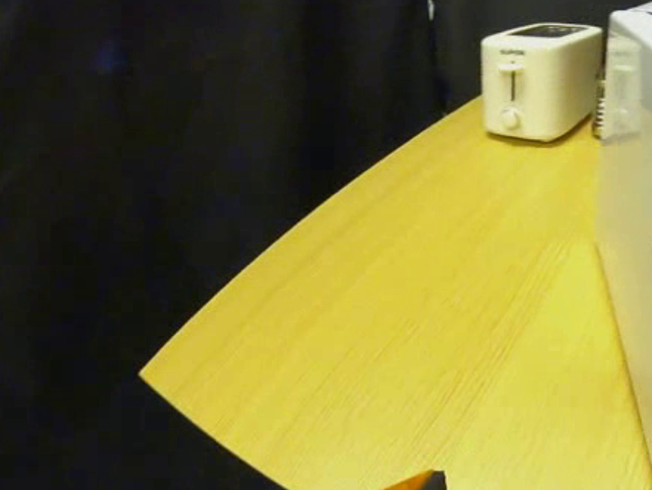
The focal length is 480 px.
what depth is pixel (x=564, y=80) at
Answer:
52.4 centimetres
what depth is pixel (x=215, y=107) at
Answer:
67.7 centimetres
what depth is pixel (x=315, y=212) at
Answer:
57.6 centimetres
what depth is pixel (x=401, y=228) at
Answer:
49.6 centimetres
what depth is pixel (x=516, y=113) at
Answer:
57.0 centimetres
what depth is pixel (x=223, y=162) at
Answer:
71.9 centimetres
